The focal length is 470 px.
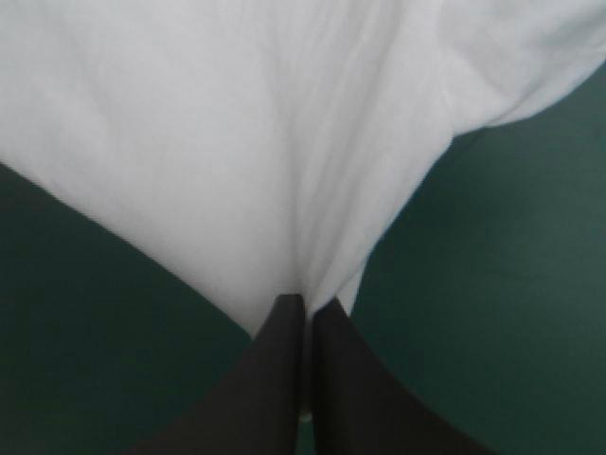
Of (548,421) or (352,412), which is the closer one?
(352,412)

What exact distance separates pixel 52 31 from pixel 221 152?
84 millimetres

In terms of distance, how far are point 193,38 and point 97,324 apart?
143 millimetres

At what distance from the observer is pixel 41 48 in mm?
189

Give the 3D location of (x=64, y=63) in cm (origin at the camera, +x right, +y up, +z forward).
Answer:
(-9.5, 5.7, 18.9)

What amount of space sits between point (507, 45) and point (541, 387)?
0.132 m

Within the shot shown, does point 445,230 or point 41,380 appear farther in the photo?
point 41,380

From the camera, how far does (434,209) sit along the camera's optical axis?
0.179 metres

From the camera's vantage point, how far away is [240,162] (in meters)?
0.178

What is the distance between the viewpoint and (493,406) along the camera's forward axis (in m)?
0.194

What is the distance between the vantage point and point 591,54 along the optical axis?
15.3 centimetres

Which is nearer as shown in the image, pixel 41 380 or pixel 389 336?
pixel 389 336

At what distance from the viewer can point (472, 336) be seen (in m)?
0.189

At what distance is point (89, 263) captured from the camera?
0.220m

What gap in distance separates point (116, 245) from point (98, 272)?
0.018m

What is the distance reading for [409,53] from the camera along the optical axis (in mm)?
159

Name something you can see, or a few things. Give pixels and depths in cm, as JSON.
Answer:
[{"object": "T-shirt", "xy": [238, 123], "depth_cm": 18.0}]

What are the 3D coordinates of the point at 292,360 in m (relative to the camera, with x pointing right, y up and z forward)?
(-0.002, -0.029, 0.087)
